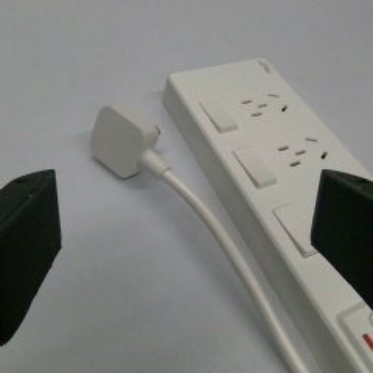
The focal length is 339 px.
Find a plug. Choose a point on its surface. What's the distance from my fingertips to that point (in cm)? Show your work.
Where the fingertips would meet: pixel (193, 208), depth ≈ 11.4 cm
Plug: pixel (121, 140), depth ≈ 19.7 cm
Forward = object depth − fingertip depth = 19.7 − 11.4 = 8.3 cm
Right of the fingertips ≈ -3.5 cm
Down from the fingertips ≈ -3.4 cm
Distance = √(forward² + right² + down²) = √(8.3² + (-3.5)² + (-3.4)²) = 9.6 cm
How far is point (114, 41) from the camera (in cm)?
29.2
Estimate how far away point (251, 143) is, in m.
0.208
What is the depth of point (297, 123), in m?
0.223
